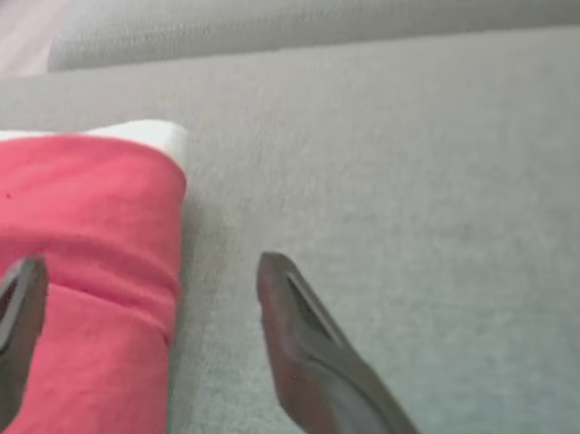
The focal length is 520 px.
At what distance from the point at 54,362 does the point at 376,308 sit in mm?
100

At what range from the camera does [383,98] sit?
275 mm

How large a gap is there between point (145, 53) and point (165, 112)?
0.25m

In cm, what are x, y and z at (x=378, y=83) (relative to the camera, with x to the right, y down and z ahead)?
(4.2, -6.8, 28.9)

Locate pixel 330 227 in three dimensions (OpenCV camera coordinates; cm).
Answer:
(1.4, 0.4, 20.4)

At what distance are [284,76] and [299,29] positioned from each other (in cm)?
20.2

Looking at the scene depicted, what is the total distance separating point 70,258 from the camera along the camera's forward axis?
149mm

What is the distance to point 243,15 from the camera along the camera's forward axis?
1.618 ft

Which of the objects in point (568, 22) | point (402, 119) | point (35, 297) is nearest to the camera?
point (35, 297)

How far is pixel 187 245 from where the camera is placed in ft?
0.66

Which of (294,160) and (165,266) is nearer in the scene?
(165,266)

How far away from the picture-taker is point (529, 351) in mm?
163

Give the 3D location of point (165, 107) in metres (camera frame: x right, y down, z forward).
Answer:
(-0.069, -0.063, 0.293)

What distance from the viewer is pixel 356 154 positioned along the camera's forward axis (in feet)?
0.78

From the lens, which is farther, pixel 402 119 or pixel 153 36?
pixel 153 36

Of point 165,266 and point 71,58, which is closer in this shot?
point 165,266

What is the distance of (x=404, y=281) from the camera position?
183 mm

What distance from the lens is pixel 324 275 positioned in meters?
0.19

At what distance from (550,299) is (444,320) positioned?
0.101 ft

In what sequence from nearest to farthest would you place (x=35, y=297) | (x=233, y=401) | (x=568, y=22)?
(x=35, y=297), (x=233, y=401), (x=568, y=22)

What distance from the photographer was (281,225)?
0.21 m

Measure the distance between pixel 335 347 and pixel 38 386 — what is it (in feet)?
0.28

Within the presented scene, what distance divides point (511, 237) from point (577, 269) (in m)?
0.02
